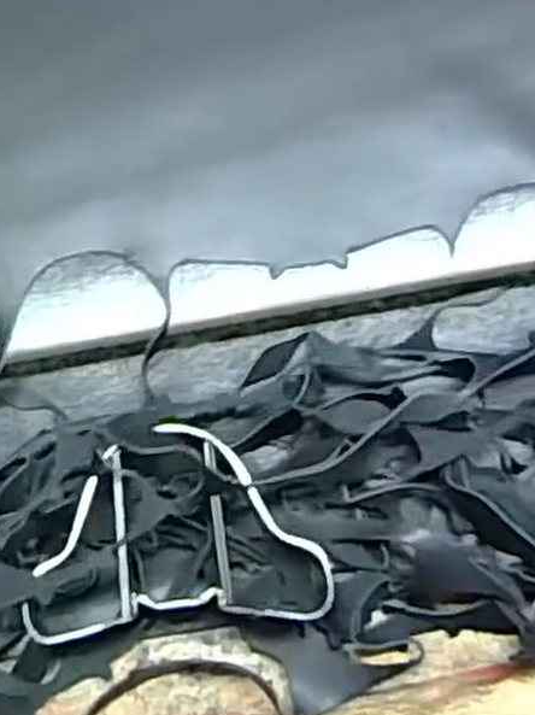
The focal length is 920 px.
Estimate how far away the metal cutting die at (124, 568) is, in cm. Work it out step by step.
Opposite edges: (32, 573), (335, 573)
Real size ≈ 14.0 cm
Size in the image = 335 − 32 = 303 px
Distance from the camera = focal length × real size ÷ size in the image = 920 × 14.0 ÷ 303 = 42.5 cm
